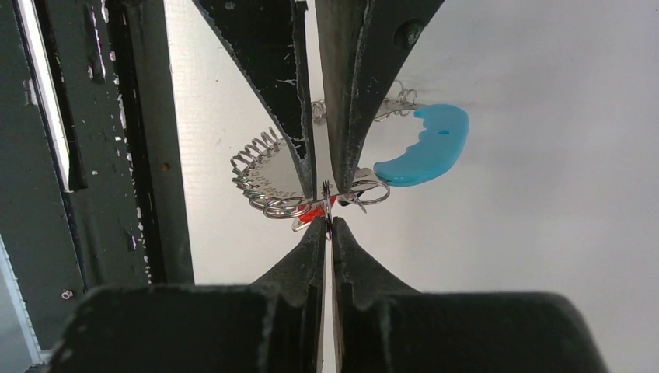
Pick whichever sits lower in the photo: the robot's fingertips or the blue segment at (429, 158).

the robot's fingertips

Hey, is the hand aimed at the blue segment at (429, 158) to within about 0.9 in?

no

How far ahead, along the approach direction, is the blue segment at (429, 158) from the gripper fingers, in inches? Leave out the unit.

1.6

